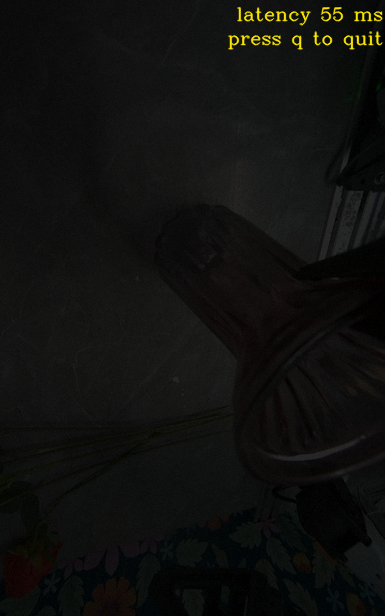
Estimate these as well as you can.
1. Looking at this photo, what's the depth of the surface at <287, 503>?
65.7 centimeters
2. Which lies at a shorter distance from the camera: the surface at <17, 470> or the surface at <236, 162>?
The surface at <236, 162>
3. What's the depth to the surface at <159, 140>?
20.4 centimeters
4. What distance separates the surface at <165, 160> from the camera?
21.3 centimeters
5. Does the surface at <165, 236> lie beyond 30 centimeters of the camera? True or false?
False
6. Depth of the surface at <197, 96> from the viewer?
19.4 centimeters
